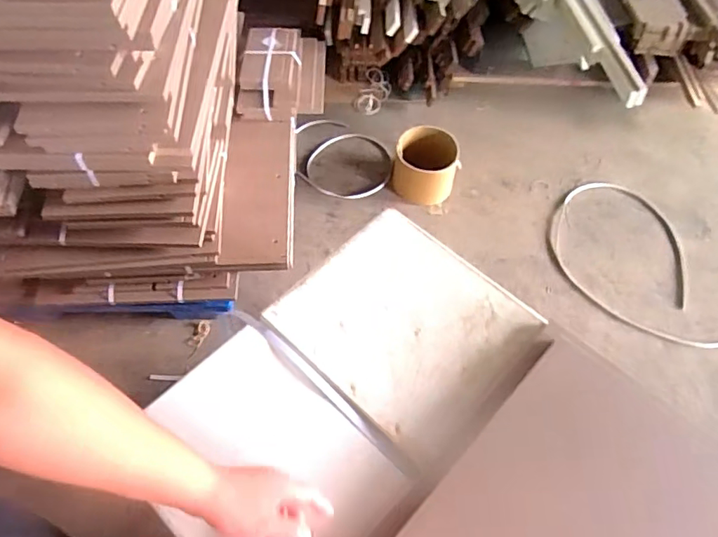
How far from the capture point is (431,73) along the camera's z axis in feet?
6.850

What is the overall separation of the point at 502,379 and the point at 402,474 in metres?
0.197

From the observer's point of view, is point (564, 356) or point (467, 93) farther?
point (467, 93)

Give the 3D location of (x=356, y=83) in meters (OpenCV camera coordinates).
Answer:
(-0.011, -0.754, 2.153)

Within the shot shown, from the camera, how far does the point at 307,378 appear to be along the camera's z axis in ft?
2.446

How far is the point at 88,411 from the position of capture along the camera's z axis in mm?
432

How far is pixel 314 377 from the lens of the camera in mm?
746

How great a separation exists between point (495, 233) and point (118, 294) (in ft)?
3.929

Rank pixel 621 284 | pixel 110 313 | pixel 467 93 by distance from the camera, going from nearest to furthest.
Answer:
1. pixel 110 313
2. pixel 621 284
3. pixel 467 93

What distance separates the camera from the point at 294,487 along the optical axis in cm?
58.9

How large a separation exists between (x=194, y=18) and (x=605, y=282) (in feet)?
4.616

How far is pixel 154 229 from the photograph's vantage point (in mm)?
1268

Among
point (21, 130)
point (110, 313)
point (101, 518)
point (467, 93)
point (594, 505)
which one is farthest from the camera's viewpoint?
point (467, 93)

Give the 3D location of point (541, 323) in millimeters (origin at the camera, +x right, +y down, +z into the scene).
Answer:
(275, 83, 797)

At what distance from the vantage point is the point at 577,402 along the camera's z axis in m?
0.742

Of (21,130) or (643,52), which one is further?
(643,52)

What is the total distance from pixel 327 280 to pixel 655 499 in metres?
0.536

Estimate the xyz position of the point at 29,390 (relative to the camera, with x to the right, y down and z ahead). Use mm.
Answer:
(-245, 91, 394)

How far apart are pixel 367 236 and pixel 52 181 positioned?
0.709 metres

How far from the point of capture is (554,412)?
0.751 metres

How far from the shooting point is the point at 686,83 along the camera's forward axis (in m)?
2.073

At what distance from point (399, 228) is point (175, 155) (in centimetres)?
48.8

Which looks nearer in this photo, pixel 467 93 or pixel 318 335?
pixel 318 335
